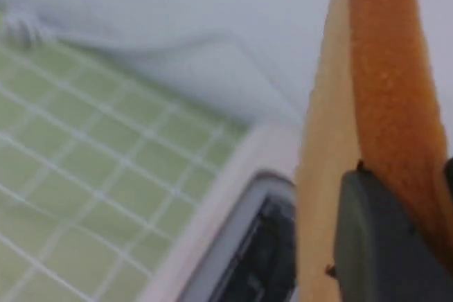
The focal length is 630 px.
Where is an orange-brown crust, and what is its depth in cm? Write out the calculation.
Pixel: (400, 131)
Opposite edges: (357, 132), (439, 111)
Size in the image = √((439 − 357)² + (132 − 111)²) = 85 px
Real size ≈ 1.6 cm
Distance from the camera = focal length × real size / size in the image = 630 × 1.6 / 85 = 11.9 cm
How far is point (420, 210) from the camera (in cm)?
9.7
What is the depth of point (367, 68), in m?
0.125
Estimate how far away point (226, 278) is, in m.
0.293
